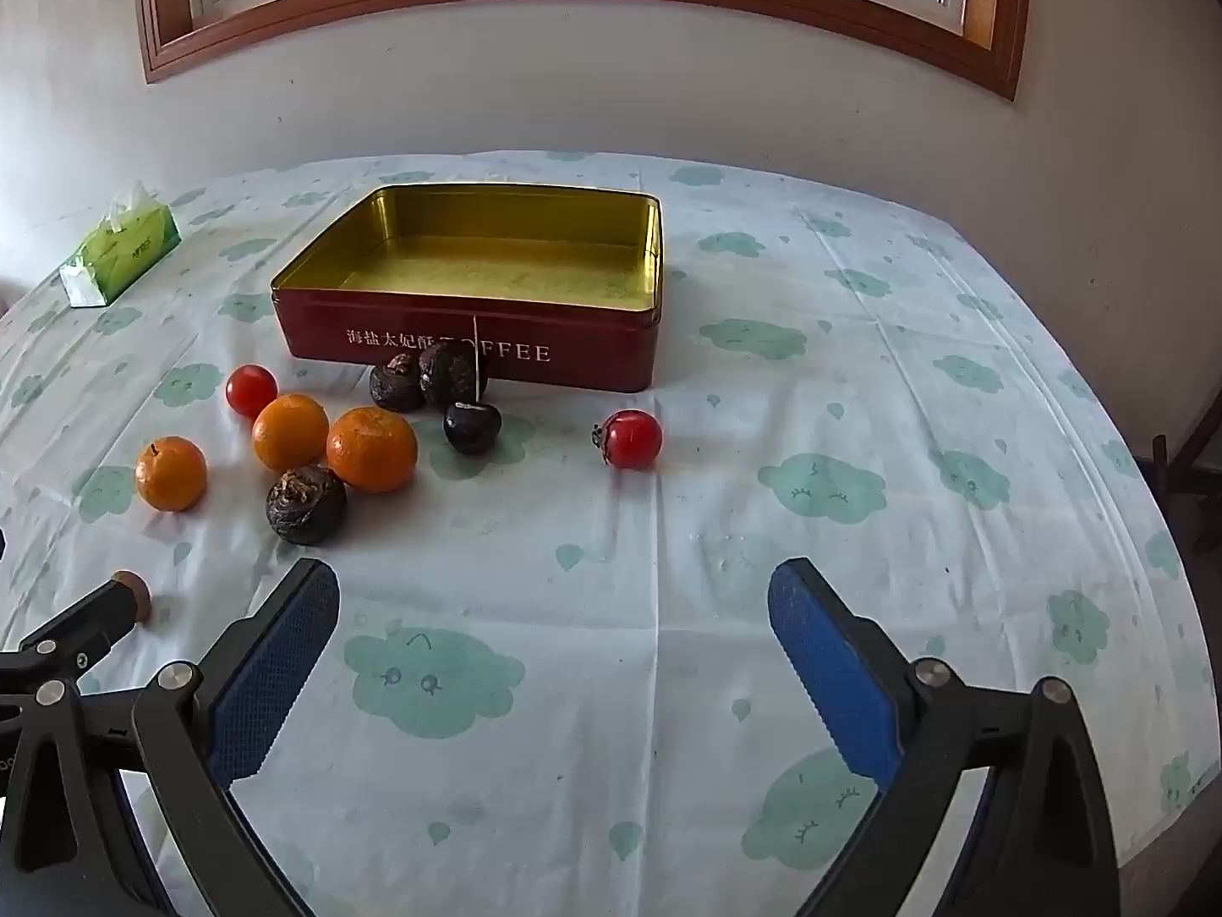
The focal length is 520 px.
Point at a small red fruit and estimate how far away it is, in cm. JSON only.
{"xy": [630, 436], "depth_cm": 23.3}
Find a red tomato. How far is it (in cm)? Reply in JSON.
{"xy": [249, 387], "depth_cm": 25.6}
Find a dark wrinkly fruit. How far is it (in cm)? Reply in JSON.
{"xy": [305, 505], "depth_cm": 20.1}
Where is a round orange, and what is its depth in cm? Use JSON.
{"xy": [371, 444], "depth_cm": 21.4}
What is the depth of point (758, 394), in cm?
28.2
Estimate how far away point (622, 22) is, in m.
0.563
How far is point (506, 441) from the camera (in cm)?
25.8
